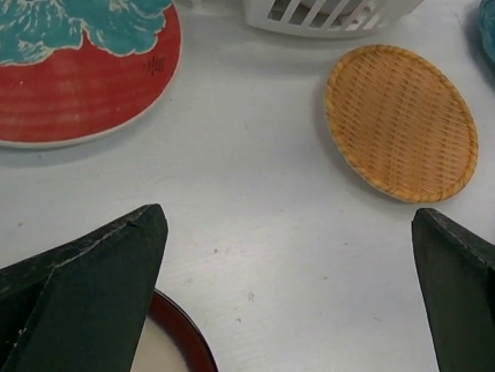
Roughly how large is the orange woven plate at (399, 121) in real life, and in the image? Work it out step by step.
Actual size: about 17.6 cm
Opposite edges: (339, 62), (463, 186)
Size in the image = sqrt((463 - 339)^2 + (186 - 62)^2) = 175 px
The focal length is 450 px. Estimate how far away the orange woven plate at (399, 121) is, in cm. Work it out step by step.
Distance = focal length * actual size / size in the image = 450 * 17.6 / 175 = 45.3 cm
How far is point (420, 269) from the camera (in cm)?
14.0
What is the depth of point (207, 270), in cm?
35.0
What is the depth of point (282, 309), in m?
0.360
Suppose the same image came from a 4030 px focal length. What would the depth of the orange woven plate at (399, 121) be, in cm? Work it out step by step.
Distance = focal length * actual size / size in the image = 4030 * 17.6 / 175 = 405.3 cm
